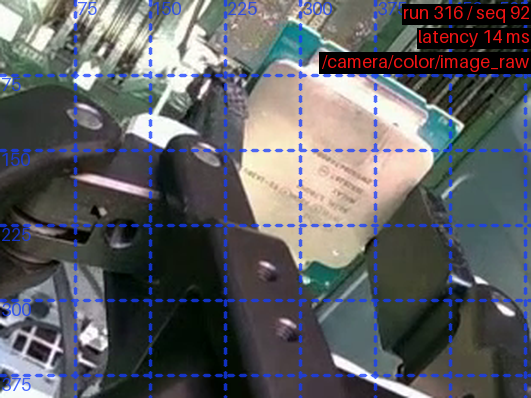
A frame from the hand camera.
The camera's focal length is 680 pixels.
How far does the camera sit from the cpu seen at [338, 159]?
15.1 centimetres

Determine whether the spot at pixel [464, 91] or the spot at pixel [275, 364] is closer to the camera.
the spot at pixel [275, 364]

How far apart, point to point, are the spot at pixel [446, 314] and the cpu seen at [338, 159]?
4.3 centimetres

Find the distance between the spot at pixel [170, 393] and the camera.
7.3 centimetres

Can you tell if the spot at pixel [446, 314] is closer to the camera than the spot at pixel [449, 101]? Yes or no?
yes

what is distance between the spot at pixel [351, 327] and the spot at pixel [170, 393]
23.7 centimetres

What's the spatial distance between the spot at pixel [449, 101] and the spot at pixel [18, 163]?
21.4 centimetres

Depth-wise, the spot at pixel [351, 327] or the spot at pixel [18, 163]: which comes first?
the spot at pixel [18, 163]

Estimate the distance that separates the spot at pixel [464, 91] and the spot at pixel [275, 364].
22.1 centimetres

